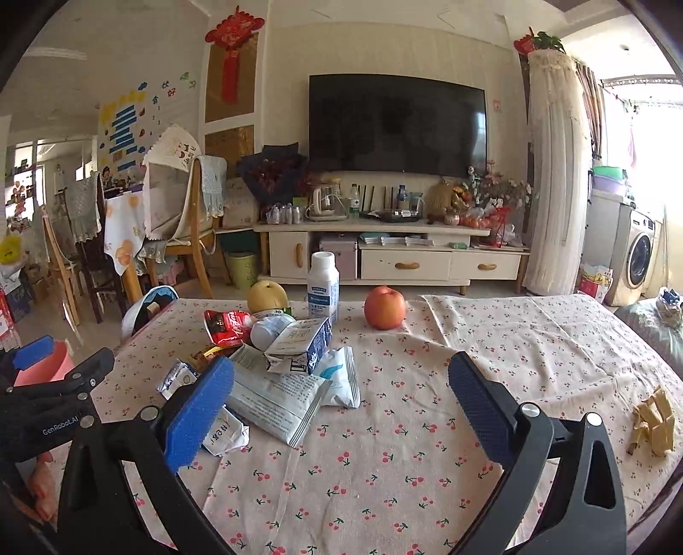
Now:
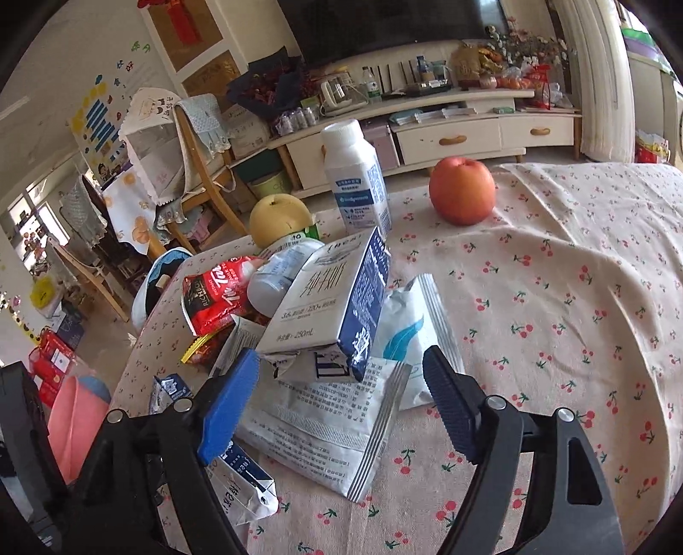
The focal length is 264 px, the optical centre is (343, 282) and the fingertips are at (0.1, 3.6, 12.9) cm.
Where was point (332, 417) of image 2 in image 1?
[289, 397]
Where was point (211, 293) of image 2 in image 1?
[227, 325]
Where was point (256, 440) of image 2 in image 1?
[241, 406]
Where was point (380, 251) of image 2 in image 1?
[327, 329]
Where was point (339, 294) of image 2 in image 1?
[307, 339]
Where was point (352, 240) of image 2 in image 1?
[313, 321]
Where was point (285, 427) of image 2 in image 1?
[262, 400]
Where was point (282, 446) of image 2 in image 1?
[258, 409]
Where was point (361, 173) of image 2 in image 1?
[327, 286]
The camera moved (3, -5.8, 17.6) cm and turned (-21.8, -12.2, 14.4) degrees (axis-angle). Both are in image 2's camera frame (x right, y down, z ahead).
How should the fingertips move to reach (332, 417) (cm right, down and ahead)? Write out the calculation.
Match in image 1: (289, 397)
Lens distortion: small
With the camera's turn undone = (289, 397) rotated by (21.8, 12.2, -14.4) degrees = (363, 292)
Disparity in y = 292 - 417 = -125 px
Pixels from centre = 292 - 282 = 10 px
Depth = (focal length * move down - pixels from centre * move ahead) / disparity = (264 * (-5.8) - 10 * 17.6) / (-125) = (-1531.2 - 176) / (-125) = -1707.2 / (-125) = 13.7 cm
Right of the camera: about -0.6 cm
Down from the camera: about 7.7 cm
Offset = (right, down, depth) - fingertips = (-0.6, 7.7, 13.7) - (0.1, 3.6, 12.9) = (-0.7, 4.1, 0.8) cm
Is that point where the fingertips would close? no
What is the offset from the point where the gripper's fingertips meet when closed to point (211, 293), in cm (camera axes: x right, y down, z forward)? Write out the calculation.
Match in image 1: (227, 325)
Lens distortion: small
With the camera's turn undone = (227, 325) rotated by (21.8, 12.2, -14.4) degrees = (291, 244)
Disparity in x = 291 - 211 = 80 px
Pixels from centre = 291 - 343 = -52 px
Depth = (focal length * move right - pixels from centre * move ahead) / disparity = (264 * 3 - (-52) * 17.6) / 80 = (792 - (-915.2)) / 80 = 1707.2 / 80 = 21.3 cm
Right of the camera: about -11.6 cm
Down from the camera: about 0.9 cm
Offset = (right, down, depth) - fingertips = (-11.6, 0.9, 21.3) - (0.1, 3.6, 12.9) = (-11.7, -2.7, 8.4) cm
Is that point where the fingertips would close? no
